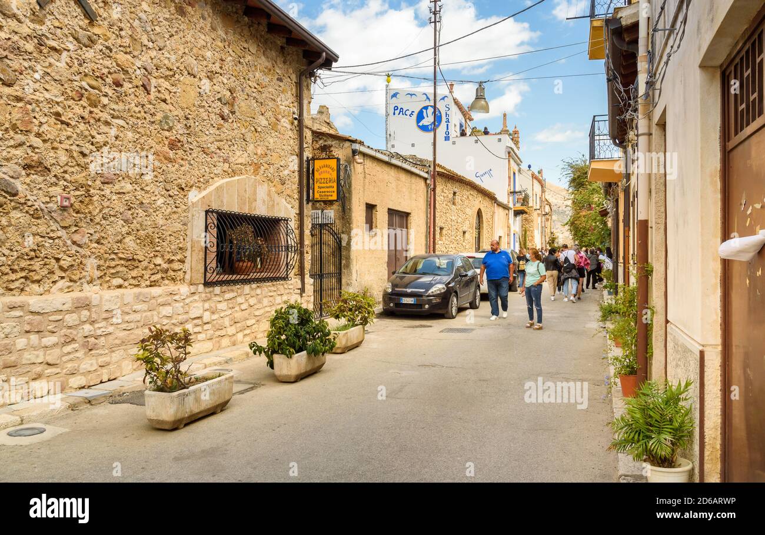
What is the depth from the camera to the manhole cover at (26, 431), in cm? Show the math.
Edge pixels: (6, 434), (46, 429)
Physical size parallel to the image plane ≈ 36.1 cm
Size in the image = √((46 − 6)² + (434 − 429)²) = 40 px
Focal length ≈ 590 px
Distance from the camera = focal length × physical size / size in the image = 590 × 36.1 / 40 = 532.5 cm
